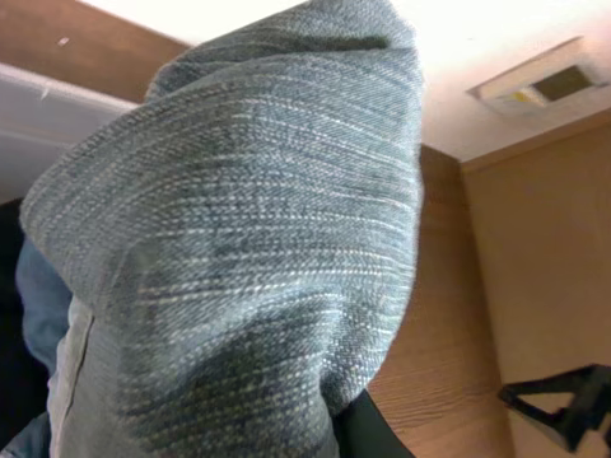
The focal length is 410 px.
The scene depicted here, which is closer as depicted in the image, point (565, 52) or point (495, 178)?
point (565, 52)

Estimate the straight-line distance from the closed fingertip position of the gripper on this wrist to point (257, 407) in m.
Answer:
0.034

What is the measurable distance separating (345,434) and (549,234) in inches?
28.88

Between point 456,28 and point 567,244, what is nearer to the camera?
point 456,28

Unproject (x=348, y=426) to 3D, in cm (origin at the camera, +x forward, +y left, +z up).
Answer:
(6.3, -0.7, -3.0)

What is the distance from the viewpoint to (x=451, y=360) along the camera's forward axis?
59.9 cm

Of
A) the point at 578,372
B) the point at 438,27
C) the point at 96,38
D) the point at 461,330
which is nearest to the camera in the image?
the point at 578,372

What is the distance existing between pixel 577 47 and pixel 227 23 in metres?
0.395

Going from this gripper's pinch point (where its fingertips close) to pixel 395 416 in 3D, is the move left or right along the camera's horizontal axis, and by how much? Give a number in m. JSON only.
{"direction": "right", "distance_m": 0.108}

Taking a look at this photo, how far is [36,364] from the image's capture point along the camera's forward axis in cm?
24.0

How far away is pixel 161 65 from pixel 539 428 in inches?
16.99

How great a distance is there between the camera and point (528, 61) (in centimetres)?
49.3

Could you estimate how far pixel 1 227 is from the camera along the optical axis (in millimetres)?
234

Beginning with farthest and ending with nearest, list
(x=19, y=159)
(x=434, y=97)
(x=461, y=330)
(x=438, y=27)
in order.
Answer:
1. (x=461, y=330)
2. (x=434, y=97)
3. (x=438, y=27)
4. (x=19, y=159)

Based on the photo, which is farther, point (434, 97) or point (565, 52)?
point (434, 97)

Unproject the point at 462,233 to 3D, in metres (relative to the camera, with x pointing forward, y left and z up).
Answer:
(0.719, -0.273, -0.008)

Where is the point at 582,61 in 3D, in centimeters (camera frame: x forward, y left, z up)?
(49.6, -33.3, 20.1)

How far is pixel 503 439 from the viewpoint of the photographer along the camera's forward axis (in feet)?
2.119

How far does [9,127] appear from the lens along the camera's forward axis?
0.205 metres

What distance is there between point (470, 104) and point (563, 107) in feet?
0.474

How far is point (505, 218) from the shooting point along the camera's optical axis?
2.399 feet

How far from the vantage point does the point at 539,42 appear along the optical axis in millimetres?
464

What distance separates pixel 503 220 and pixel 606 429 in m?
0.502

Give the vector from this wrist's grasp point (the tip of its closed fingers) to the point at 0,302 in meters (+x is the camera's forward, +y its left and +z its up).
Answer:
(0.137, 0.173, -0.008)

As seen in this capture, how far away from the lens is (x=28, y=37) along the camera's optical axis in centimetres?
31.4

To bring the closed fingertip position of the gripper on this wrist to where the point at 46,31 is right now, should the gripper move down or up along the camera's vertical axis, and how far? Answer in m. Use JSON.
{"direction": "up", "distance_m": 0.192}

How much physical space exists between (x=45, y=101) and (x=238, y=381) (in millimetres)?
191
